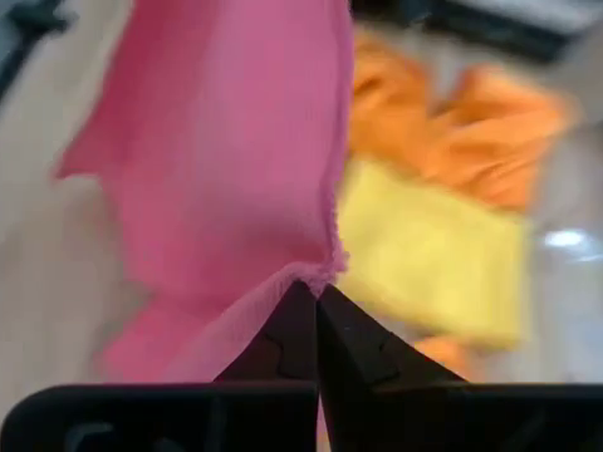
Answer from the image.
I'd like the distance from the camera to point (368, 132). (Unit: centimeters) approx. 43.6 cm
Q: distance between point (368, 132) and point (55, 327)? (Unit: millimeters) approx. 342 mm
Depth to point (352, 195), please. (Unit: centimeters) approx. 39.4 cm
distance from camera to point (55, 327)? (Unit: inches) approx. 11.7 in
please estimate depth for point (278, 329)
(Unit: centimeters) approx. 7.6 cm
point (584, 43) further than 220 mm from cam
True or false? true
